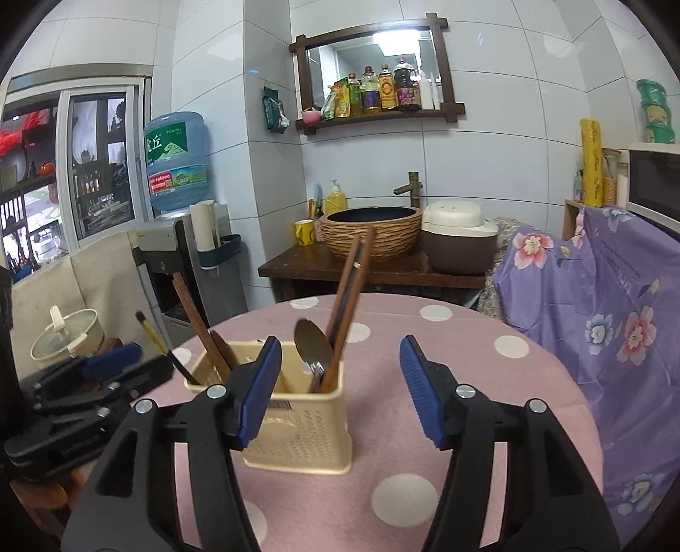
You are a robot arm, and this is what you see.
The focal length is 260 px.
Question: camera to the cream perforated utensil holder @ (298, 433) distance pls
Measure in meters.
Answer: Approximately 0.202 meters.

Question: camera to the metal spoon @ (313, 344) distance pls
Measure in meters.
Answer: Approximately 0.221 meters.

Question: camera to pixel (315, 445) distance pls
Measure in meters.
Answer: Approximately 0.212 meters.

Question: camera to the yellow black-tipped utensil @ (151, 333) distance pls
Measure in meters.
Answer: Approximately 0.166 meters.

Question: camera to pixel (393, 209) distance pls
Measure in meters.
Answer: Approximately 1.055 meters.

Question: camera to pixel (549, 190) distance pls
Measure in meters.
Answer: Approximately 0.858 meters.

